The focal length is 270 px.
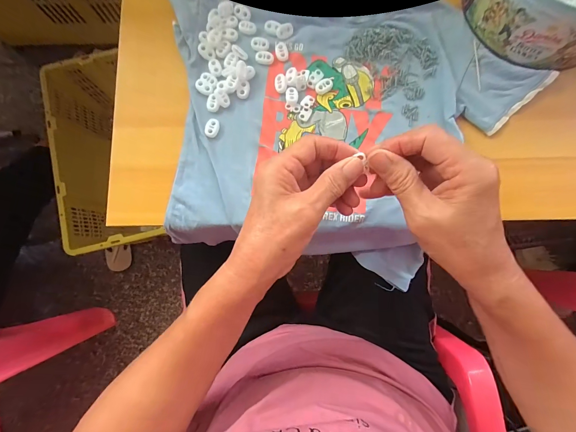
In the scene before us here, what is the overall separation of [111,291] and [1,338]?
0.840 feet

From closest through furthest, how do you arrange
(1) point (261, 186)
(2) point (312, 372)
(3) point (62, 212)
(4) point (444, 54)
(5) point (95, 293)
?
(1) point (261, 186) < (2) point (312, 372) < (4) point (444, 54) < (3) point (62, 212) < (5) point (95, 293)

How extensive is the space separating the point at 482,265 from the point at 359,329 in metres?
0.249

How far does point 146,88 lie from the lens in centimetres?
33.4

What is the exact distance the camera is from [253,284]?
199 mm

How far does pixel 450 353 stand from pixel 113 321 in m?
0.858

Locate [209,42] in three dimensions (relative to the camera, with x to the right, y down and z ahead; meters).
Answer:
(-0.095, -0.210, 0.323)

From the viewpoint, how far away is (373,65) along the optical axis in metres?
0.329

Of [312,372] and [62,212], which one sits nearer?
[312,372]

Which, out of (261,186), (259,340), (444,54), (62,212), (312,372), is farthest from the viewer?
(62,212)

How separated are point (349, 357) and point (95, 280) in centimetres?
81.2

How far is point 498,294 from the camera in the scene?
0.188 meters

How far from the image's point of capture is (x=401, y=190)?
20.0cm

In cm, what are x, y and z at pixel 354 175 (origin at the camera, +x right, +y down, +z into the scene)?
(5.3, -3.3, 21.4)

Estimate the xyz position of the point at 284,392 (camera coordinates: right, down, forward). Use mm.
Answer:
(-3, 176, 266)

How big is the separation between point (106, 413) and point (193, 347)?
96 millimetres

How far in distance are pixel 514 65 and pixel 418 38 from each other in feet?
0.387

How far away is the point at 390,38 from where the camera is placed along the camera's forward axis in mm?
327

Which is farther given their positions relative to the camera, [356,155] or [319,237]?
[319,237]

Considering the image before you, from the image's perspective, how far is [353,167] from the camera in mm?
213

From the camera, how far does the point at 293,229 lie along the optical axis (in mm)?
190

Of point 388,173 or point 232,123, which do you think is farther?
point 232,123

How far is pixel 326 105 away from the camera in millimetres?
325
